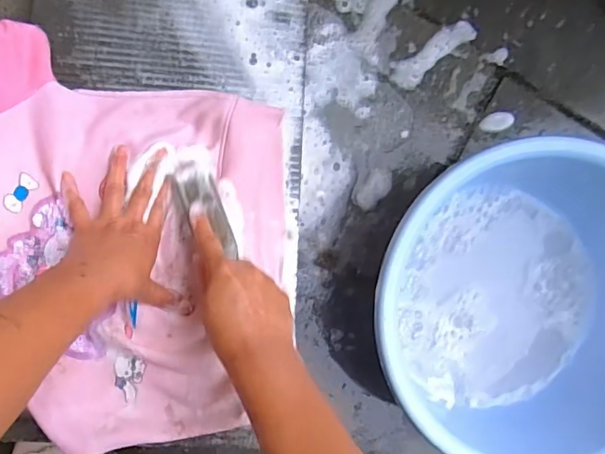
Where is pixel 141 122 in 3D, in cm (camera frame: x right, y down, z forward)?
(-17.0, -10.9, 52.4)

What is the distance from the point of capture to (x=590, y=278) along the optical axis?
2.337ft

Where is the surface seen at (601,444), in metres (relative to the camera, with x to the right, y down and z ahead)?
(0.321, 0.240, 0.642)

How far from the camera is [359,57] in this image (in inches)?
26.32

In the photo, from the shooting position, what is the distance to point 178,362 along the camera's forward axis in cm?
50.6

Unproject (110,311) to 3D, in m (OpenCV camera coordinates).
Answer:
(-0.194, 0.085, 0.495)

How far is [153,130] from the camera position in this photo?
0.53 metres

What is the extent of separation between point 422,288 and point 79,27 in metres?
0.50

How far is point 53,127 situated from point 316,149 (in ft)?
1.01

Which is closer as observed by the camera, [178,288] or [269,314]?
[269,314]

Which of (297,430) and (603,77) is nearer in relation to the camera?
(297,430)

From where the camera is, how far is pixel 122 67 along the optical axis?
0.54 metres

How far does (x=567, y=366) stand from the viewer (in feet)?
2.33

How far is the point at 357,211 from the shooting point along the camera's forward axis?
663 millimetres

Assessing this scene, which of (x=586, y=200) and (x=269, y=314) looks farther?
(x=586, y=200)

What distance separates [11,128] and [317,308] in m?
0.40

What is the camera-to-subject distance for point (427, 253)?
2.182 feet

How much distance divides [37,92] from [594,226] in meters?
0.65

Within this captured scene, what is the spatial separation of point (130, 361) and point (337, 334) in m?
0.26

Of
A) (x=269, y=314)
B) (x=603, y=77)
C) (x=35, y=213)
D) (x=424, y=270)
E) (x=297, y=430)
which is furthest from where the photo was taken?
(x=603, y=77)

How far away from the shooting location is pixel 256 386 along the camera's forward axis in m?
0.39

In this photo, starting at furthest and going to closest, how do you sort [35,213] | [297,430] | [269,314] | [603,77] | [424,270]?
1. [603,77]
2. [424,270]
3. [35,213]
4. [269,314]
5. [297,430]

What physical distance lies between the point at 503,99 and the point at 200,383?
1.684 ft
